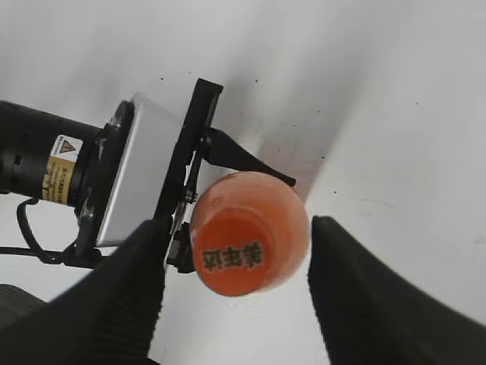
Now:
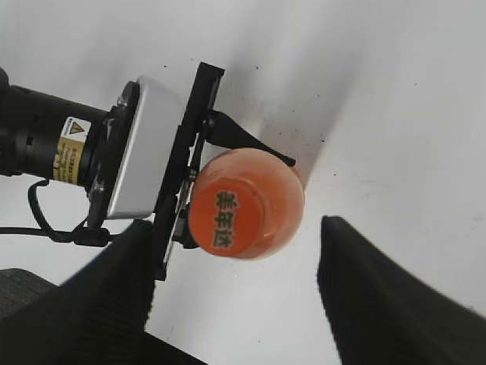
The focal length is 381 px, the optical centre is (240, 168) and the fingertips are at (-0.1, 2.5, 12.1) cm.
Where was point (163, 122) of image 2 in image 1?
[158, 145]
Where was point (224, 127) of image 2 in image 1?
[222, 146]
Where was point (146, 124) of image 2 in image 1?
[139, 146]
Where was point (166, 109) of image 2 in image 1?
[161, 131]
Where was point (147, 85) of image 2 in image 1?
[142, 105]
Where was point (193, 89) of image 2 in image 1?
[191, 105]
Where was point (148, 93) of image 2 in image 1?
[143, 114]
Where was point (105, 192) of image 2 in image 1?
[94, 218]
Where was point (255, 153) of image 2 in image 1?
[259, 178]
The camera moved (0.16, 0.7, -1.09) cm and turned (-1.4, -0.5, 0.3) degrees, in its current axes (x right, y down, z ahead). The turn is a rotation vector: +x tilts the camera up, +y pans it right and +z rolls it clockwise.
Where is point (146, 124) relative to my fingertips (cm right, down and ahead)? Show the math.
Same point in image 1: (139, 146)
Lens distortion: small
With the camera's turn undone = (139, 146) rotated by (1.4, 0.5, -0.3) degrees = (142, 137)
Parallax in y = 137 - 124 = 13 px
Pixels from centre = 137 - 168 = -31 px
Depth = (focal length · move down - pixels from centre · move ahead) / parallax = (381 · 0.7 - (-31) · (-1.09)) / 13 = (266.7 - 33.79) / 13 = 232.91 / 13 = 17.9 cm
Right of the camera = (x - centre x) · depth / focal length = (146 - 240) · 17.9 / 381 = -4.4 cm
Down from the camera = (y - centre y) · depth / focal length = (124 - 168) · 17.9 / 381 = -2.1 cm
From the fingertips = (right, down, depth) - fingertips = (-4.4, -2.1, 17.9) - (-0.1, 2.5, 12.1) = (-4.3, -4.6, 5.8) cm
Between the fingers? no
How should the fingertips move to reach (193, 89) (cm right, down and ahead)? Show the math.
Same point in image 1: (191, 105)
Lens distortion: small
With the camera's turn undone = (191, 105) rotated by (1.4, 0.5, -0.3) degrees = (194, 96)
Parallax in y = 96 - 89 = 7 px, too small to triangulate
Depth ≈ 27.7 cm
Right of the camera = (x - centre x) · depth / focal length = (193 - 240) · 27.7 / 381 = -3.4 cm
Down from the camera = (y - centre y) · depth / focal length = (89 - 168) · 27.7 / 381 = -5.7 cm
From the fingertips = (right, down, depth) - fingertips = (-3.4, -5.7, 27.7) - (-0.1, 2.5, 12.1) = (-3.3, -8.2, 15.6) cm
Between the fingers? no
